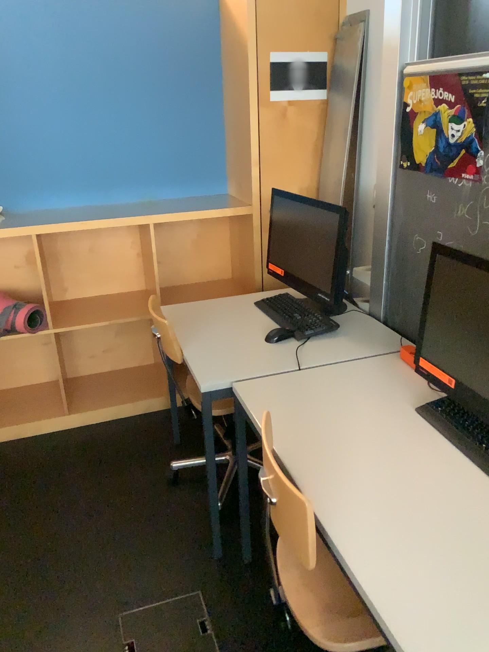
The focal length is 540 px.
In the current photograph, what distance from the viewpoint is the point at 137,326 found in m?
3.33

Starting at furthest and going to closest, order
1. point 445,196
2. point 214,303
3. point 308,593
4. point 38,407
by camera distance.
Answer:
point 38,407
point 214,303
point 445,196
point 308,593

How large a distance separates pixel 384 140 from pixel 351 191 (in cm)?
32

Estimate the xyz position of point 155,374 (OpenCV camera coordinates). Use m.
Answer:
(-0.53, 0.33, 3.24)

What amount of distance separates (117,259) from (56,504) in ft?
4.53

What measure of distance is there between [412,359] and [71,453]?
171 centimetres

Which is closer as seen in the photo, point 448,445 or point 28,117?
point 448,445

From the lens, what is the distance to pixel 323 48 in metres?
2.58

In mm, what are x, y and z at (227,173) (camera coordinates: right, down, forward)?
(-93, -808, 3008)

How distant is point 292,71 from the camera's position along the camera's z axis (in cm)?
259

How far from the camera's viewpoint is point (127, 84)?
2.79 m

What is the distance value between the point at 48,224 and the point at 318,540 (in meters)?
2.00

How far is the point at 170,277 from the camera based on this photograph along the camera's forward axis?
3.21 meters

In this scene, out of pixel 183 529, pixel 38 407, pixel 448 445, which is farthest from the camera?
pixel 38 407

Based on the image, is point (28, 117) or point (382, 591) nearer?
point (382, 591)

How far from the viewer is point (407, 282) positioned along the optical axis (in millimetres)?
1978

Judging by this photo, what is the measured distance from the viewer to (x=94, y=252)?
3.04 meters

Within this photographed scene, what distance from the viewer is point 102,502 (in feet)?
7.58

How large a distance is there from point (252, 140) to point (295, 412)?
1579mm

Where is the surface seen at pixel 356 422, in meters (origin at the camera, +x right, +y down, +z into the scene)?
(0.31, 0.29, 1.49)

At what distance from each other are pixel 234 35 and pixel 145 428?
1.98 metres

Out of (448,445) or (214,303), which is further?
(214,303)

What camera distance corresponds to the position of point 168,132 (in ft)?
9.64
